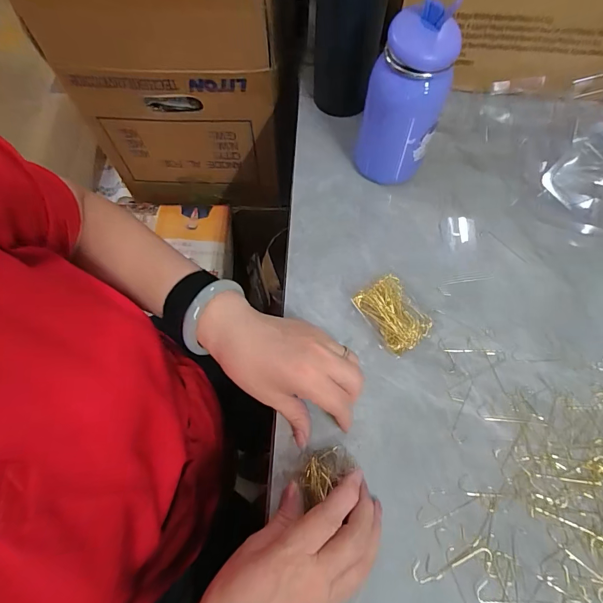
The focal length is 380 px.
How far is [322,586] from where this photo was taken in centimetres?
25.4

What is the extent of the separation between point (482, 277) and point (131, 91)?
56.1 cm

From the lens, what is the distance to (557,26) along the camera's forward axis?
1.350 feet

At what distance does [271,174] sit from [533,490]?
660 millimetres

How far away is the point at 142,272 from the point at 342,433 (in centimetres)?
22.3

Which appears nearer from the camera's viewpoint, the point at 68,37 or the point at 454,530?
the point at 454,530

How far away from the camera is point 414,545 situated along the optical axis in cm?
29.6

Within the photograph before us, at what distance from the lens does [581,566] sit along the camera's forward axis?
0.961 ft

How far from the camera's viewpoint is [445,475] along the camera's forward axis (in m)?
0.317

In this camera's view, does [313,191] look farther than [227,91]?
No

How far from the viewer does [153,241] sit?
0.346 metres

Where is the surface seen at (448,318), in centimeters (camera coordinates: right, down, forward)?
(14.5, 1.7, 37.2)

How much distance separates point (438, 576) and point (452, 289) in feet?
0.810

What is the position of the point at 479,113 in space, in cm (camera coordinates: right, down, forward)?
(22.3, -23.5, 47.3)

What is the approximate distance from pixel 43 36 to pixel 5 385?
537 mm

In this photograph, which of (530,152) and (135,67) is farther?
(135,67)

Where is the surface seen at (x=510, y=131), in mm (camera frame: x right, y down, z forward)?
(254, -206, 460)

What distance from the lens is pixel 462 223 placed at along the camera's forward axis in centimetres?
41.1

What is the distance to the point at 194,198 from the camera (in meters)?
0.803

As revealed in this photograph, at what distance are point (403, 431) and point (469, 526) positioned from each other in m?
0.084

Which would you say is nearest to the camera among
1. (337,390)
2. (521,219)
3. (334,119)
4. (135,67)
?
(337,390)

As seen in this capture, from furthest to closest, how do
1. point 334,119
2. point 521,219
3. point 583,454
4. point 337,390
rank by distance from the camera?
point 334,119
point 521,219
point 583,454
point 337,390

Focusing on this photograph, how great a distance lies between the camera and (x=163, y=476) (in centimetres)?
30.4
